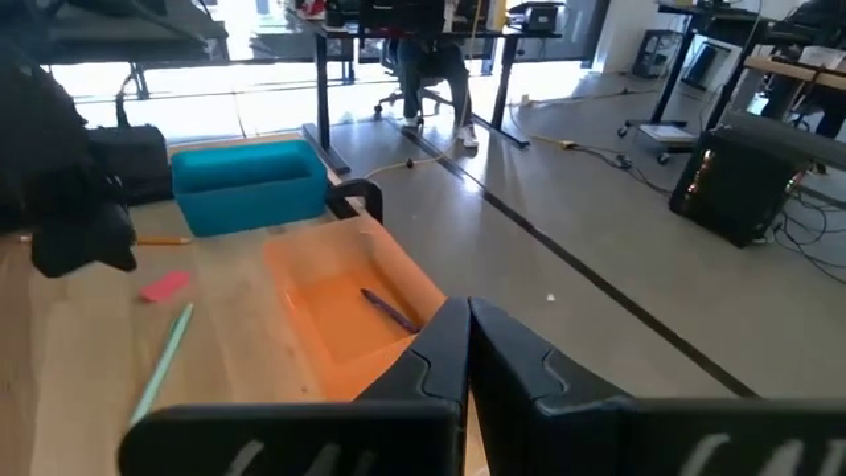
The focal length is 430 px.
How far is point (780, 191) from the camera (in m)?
2.086
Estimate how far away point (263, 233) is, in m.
0.564
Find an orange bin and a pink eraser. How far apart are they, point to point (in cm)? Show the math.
Orange bin: pixel (336, 258), depth ≈ 50.0 cm
Pink eraser: pixel (156, 291), depth ≈ 45.6 cm
Gap across the image ≈ 18.8 cm
Depth gap = 50.0 - 45.6 = 4.4 cm
Total distance = √(gap across the image² + depth gap²) = √(18.8² + 4.4²) = 19.3 cm
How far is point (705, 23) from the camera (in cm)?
278.5
